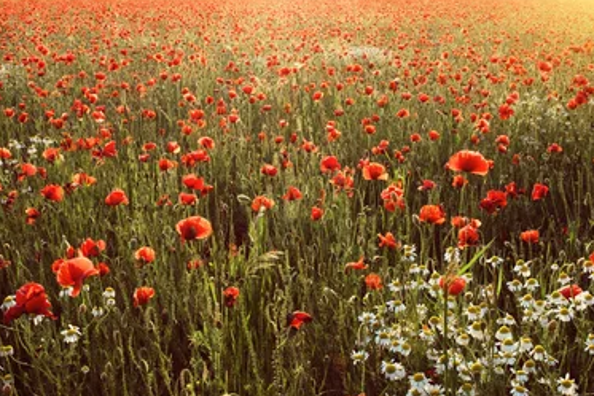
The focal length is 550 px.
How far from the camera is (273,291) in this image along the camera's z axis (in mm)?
3222

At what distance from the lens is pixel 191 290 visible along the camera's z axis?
3062 millimetres

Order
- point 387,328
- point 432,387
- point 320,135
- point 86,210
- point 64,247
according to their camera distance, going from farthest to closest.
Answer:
point 320,135 > point 86,210 > point 64,247 > point 387,328 > point 432,387

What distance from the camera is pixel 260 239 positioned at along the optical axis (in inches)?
135

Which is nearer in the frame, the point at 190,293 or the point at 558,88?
the point at 190,293

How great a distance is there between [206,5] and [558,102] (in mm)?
15658

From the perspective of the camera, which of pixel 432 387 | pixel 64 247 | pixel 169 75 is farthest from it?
pixel 169 75

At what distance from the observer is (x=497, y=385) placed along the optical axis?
225cm

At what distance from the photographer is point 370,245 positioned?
10.4ft

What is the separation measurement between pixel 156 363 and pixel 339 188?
5.65 feet

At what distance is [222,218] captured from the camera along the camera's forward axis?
426cm

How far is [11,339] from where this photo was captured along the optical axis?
2.73 m

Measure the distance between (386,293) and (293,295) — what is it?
0.52 m

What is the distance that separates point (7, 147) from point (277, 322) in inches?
163

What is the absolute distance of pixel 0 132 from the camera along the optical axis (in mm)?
5745

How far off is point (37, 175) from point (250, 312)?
7.84 feet

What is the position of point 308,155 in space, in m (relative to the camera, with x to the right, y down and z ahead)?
(0.10, -0.38, 4.89)

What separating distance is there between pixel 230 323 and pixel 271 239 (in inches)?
45.0

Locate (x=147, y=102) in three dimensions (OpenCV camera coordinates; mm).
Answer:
(-1840, -1172, 6749)

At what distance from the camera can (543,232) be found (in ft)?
13.1

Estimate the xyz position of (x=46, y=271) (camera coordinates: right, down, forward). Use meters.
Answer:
(-1.45, 0.42, 3.18)

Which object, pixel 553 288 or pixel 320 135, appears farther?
pixel 320 135
